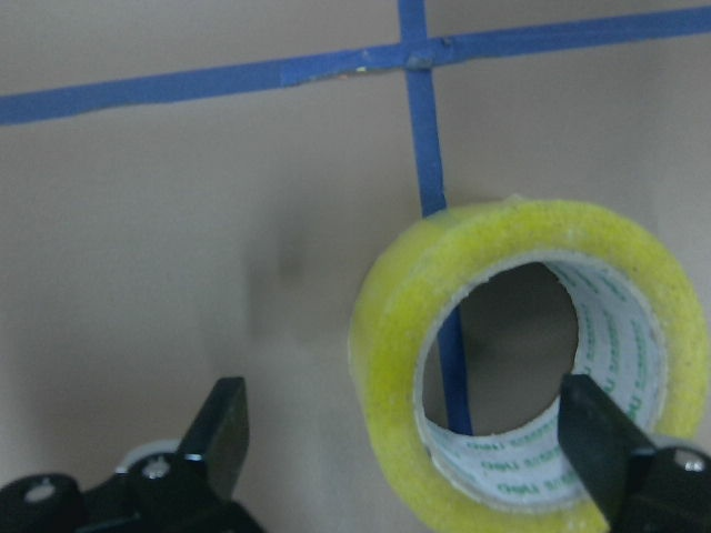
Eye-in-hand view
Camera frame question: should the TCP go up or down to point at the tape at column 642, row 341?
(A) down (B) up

(B) up

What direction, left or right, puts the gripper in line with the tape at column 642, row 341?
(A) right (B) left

(A) right

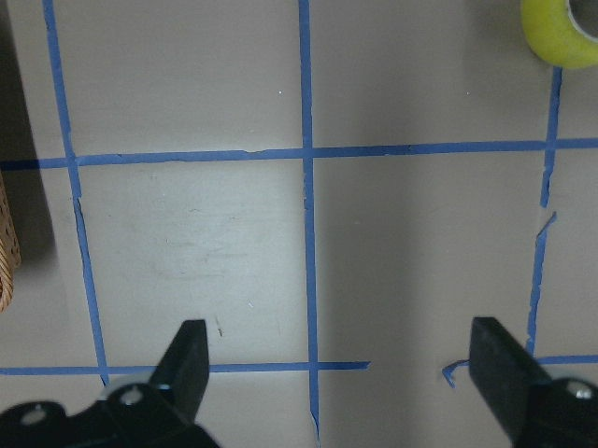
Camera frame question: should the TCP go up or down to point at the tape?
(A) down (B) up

(B) up

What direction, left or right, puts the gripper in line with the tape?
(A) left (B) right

(B) right

